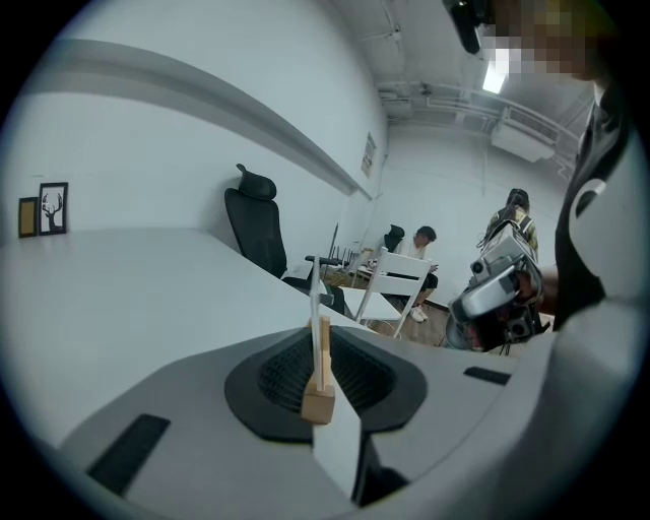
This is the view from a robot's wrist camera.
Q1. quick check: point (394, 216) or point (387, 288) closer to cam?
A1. That would be point (387, 288).

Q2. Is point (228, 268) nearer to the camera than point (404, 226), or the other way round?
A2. Point (228, 268) is nearer.

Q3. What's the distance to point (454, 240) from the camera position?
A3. About 6.2 ft from the camera.

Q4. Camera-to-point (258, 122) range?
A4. The camera is 2.3 ft from point (258, 122).

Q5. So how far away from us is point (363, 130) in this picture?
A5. About 4.8 ft from the camera.

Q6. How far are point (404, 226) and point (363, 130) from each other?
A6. The distance is about 4.9 ft.

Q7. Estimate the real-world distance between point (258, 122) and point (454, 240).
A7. 8.8 ft or so.

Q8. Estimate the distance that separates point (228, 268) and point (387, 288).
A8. Best guess: 2.4 ft.

